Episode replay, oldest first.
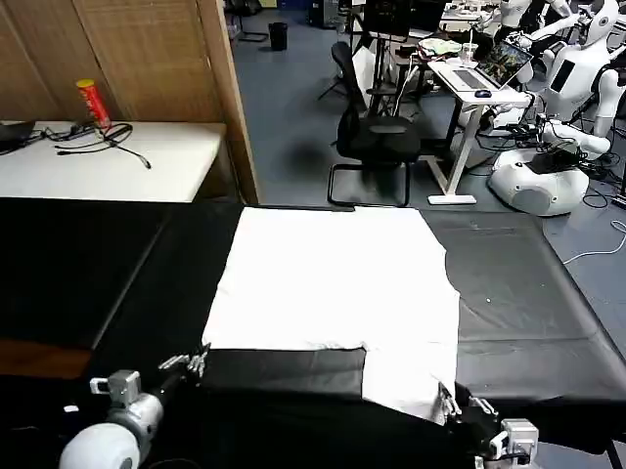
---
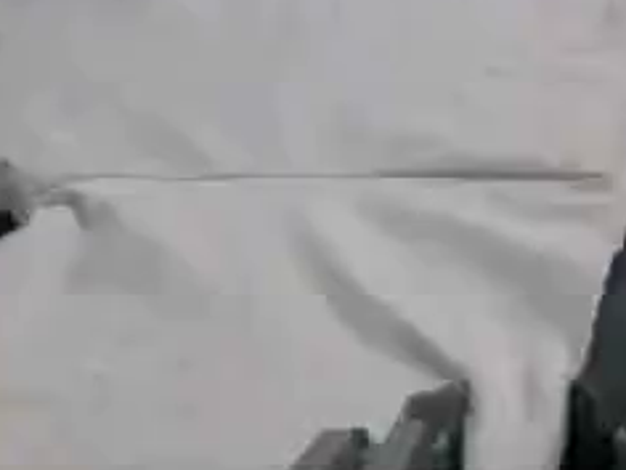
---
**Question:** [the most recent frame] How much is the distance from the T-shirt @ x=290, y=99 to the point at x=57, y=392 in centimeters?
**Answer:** About 13.1 centimetres.

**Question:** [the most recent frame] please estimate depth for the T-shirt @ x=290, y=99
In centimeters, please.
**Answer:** About 31.9 centimetres.

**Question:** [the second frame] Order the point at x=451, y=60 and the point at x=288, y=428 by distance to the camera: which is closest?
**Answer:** The point at x=288, y=428.

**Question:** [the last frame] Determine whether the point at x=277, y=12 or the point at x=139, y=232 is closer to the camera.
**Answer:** The point at x=139, y=232.

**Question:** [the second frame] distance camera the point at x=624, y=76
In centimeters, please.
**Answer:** About 29.2 centimetres.

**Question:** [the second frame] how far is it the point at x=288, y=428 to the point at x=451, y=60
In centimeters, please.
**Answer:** About 16.1 centimetres.

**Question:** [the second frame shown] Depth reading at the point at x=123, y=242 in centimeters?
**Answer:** About 27.6 centimetres.

